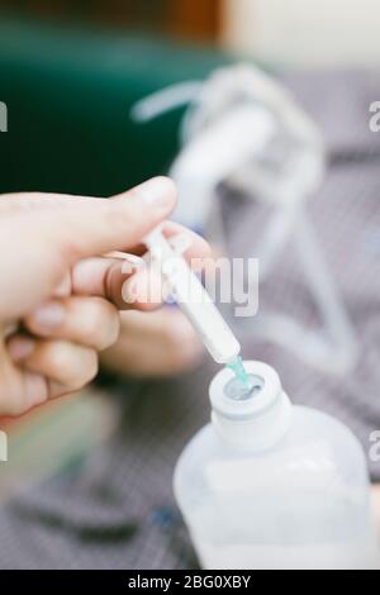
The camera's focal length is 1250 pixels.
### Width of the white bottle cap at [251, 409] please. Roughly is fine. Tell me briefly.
Roughly 4 cm.

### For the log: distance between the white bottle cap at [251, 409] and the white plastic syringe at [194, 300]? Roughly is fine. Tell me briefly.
6 cm or so.

